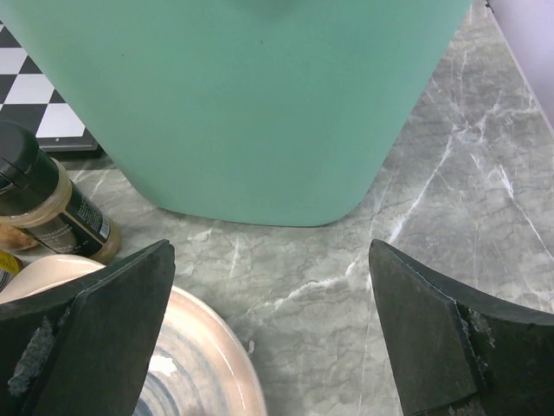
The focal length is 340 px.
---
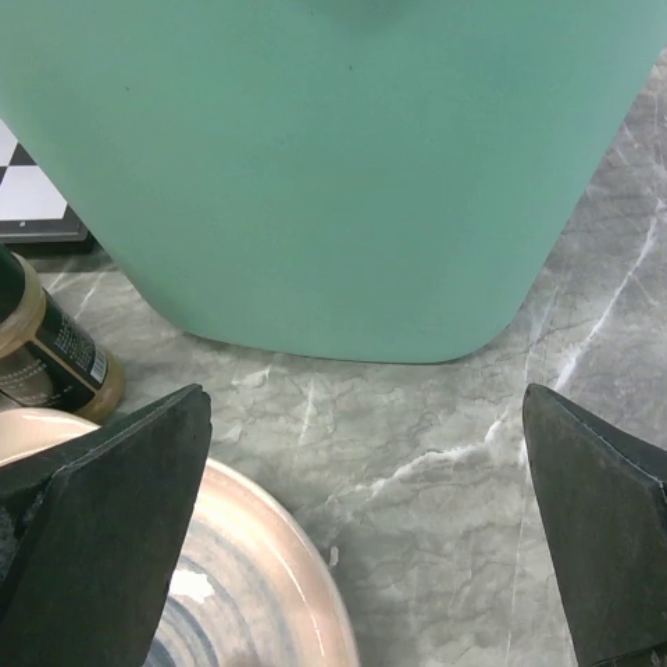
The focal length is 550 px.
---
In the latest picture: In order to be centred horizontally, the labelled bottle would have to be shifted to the right.
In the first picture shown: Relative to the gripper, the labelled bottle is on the left.
